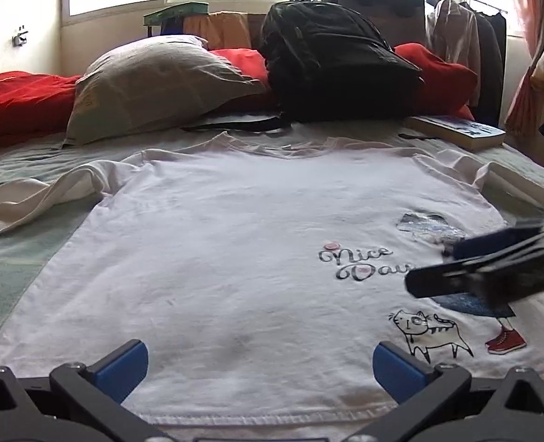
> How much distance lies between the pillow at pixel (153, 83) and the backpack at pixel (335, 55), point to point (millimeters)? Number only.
388
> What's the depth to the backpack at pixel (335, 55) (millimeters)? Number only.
658
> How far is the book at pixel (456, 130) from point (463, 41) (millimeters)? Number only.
1399
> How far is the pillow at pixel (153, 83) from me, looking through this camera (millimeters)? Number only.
689
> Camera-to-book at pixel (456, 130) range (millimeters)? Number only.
694
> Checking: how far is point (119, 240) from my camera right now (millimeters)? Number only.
288
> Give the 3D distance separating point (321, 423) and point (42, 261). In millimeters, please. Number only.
259
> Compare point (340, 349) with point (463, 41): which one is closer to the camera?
point (340, 349)
